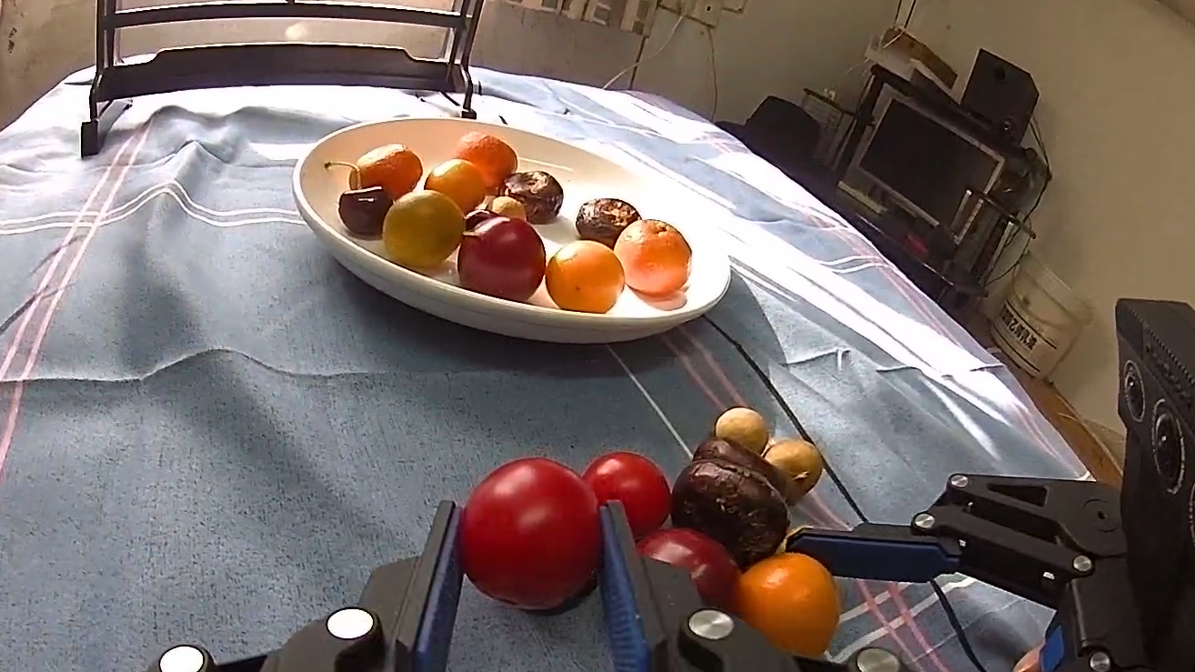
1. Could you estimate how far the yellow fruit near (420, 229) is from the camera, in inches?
10.1in
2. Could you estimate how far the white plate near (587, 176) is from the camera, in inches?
15.9in
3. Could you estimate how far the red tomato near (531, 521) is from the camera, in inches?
4.3in
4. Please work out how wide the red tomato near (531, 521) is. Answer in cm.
3.0cm
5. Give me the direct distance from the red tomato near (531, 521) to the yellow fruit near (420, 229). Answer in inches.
7.3in
